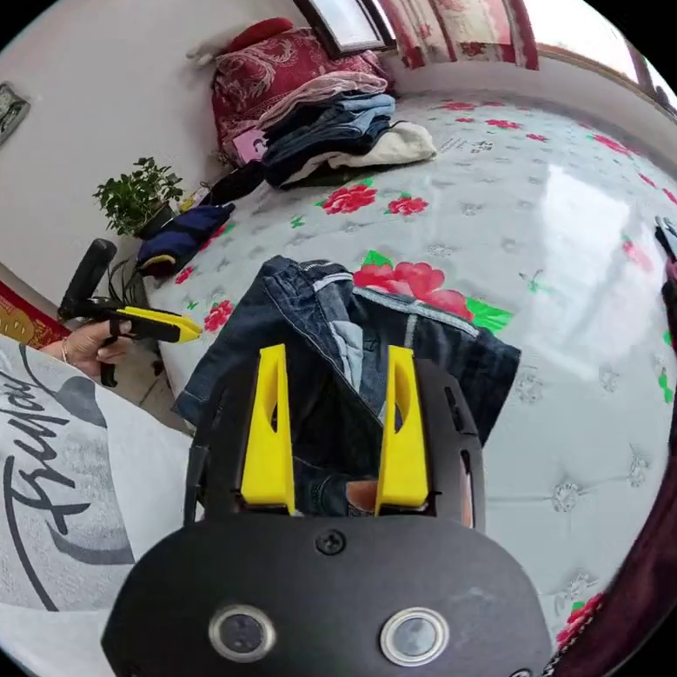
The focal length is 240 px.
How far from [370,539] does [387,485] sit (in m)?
0.018

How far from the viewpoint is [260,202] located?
83.0 cm

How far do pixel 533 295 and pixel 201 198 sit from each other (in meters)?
1.526

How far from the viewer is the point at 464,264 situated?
37.0 centimetres

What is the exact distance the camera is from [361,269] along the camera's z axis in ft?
1.446

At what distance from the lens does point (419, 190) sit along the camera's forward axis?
52.9cm

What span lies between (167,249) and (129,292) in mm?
837

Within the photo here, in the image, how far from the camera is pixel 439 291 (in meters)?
0.360

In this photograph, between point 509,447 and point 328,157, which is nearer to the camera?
point 509,447

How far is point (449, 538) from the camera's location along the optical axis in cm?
4.1

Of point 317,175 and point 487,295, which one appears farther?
point 317,175

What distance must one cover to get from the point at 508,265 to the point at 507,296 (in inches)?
2.74

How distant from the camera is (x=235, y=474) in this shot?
0.060m

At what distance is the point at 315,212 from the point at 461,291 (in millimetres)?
468

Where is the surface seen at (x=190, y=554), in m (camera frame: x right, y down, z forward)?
(-0.033, 0.049, 0.035)

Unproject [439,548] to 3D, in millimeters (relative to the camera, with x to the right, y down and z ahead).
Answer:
(23, 46, 39)

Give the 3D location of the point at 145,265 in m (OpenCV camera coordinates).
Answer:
(-0.756, -0.302, 0.758)

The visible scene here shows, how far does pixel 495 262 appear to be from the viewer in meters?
0.352

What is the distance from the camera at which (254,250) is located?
62.9 centimetres

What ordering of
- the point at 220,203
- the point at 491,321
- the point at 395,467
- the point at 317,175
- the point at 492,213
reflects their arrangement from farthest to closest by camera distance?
the point at 220,203, the point at 317,175, the point at 492,213, the point at 491,321, the point at 395,467

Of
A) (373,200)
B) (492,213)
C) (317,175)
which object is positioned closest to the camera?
(492,213)

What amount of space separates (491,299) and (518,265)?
96 millimetres

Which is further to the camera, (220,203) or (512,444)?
(220,203)
